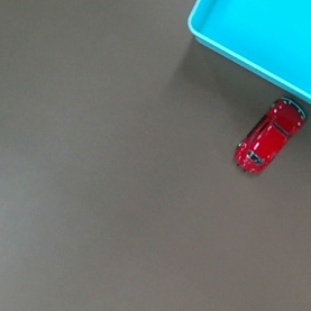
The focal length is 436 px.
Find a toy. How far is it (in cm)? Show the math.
Position in the image: (268, 137)
Opposite edges: (241, 169), (298, 103)
Span in the image = sqrt((298 - 241)^2 + (169 - 103)^2) = 87 px
Real span: about 10.6 cm
Depth = focal length * real span / span in the image = 436 * 10.6 / 87 = 53.1 cm
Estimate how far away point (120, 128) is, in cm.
54.3
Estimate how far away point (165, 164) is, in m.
0.551
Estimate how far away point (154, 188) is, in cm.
55.4
